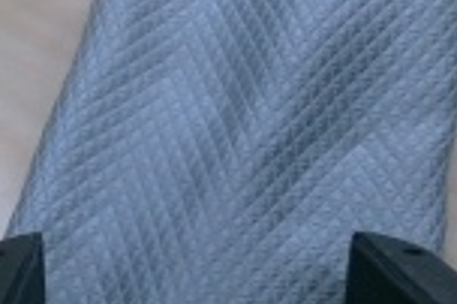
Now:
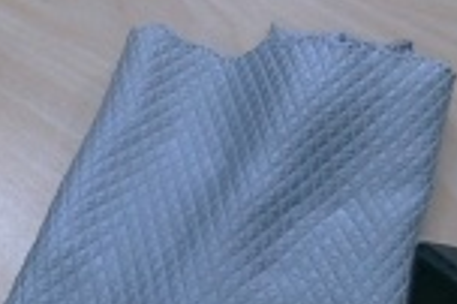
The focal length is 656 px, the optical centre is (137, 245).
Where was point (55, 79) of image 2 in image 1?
out of view
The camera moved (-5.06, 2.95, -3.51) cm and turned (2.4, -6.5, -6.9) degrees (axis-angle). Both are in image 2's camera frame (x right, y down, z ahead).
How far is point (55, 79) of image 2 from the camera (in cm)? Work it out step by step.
Match in image 1: out of view, so can't triangulate
Estimated depth: about 17.0 cm
